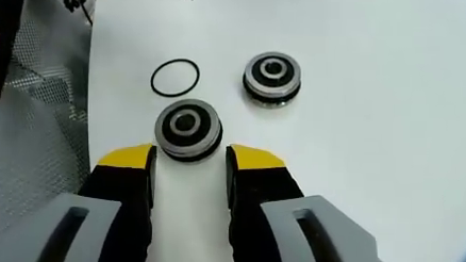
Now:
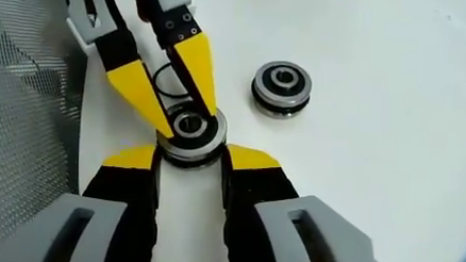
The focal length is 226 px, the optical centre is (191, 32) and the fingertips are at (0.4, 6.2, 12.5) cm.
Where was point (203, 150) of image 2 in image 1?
[198, 146]
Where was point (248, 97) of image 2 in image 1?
[240, 90]
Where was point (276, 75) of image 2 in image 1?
[265, 67]
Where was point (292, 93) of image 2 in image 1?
[281, 83]
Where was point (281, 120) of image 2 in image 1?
[274, 110]
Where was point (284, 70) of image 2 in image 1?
[273, 61]
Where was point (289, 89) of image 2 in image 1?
[279, 80]
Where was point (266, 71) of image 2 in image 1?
[255, 64]
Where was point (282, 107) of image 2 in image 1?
[273, 97]
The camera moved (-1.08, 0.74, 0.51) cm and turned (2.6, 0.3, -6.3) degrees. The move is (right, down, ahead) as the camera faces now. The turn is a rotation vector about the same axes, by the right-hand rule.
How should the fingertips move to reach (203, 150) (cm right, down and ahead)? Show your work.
Same point in image 1: (198, 146)
Lens distortion: too large to triangulate
Depth by eye ≈ 11.1 cm
Right of the camera ≈ 0.6 cm
Down from the camera ≈ 6.4 cm
Offset = (right, down, depth) - fingertips = (0.6, 6.4, 11.1) - (0.4, 6.2, 12.5) = (0.2, 0.2, -1.4) cm
Between the fingers? yes
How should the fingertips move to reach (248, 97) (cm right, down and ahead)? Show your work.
Same point in image 1: (240, 90)
Lens distortion: small
Corrected for the turn = (240, 90) rotated by (-2.6, -0.3, 6.3) degrees = (232, 106)
Disparity in x = 232 - 248 = -16 px
Pixels from centre = 232 - 191 = 41 px
Depth = (focal length * move right - pixels from centre * move ahead) / disparity = (226 * (-1.08) - 41 * 0.51) / (-16) = (-244.08 - 20.91) / (-16) = -264.99 / (-16) = 16.6 cm
Right of the camera ≈ 4.4 cm
Down from the camera ≈ 5.0 cm
Offset = (right, down, depth) - fingertips = (4.4, 5.0, 16.6) - (0.4, 6.2, 12.5) = (4.0, -1.2, 4.1) cm
Between the fingers? no
